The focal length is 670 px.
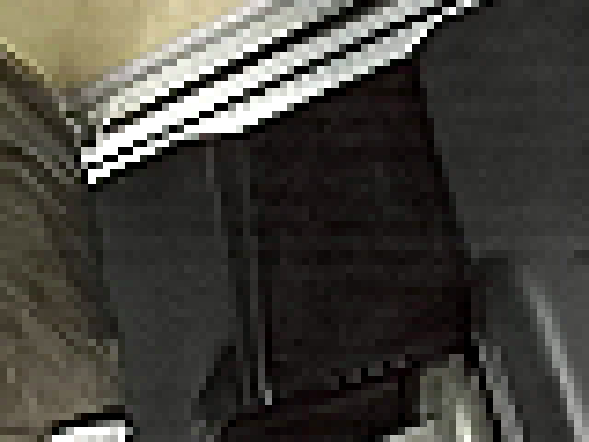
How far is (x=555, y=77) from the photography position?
1.412 ft

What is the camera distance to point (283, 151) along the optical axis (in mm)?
576

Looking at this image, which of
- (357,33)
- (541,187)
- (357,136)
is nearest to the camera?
(541,187)

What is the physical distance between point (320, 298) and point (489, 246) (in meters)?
0.147

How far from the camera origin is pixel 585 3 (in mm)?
429

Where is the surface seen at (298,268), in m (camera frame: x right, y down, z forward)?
(0.004, 0.038, 0.531)

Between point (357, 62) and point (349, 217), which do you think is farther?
point (357, 62)

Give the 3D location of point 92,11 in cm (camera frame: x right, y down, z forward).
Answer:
(-24.9, -26.4, 90.0)

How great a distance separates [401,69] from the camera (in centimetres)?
52.3

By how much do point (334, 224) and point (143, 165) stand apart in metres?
0.188

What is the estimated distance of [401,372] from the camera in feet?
1.253

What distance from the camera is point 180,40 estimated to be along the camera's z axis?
874 mm

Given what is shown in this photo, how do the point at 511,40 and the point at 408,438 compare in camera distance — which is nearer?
the point at 408,438

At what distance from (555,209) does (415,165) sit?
12.1 centimetres

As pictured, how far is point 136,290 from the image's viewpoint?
1.890 ft

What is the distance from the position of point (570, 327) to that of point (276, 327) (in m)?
0.230

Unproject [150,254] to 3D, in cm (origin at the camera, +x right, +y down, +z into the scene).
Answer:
(-11.7, 2.8, 58.0)

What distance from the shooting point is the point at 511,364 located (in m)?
0.383

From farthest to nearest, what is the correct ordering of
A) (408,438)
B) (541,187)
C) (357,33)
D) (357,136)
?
(357,33) > (357,136) > (541,187) > (408,438)

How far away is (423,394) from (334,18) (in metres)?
0.540

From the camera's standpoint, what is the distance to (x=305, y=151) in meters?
0.563

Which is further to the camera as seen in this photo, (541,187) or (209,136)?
(209,136)

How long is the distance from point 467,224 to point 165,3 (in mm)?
569
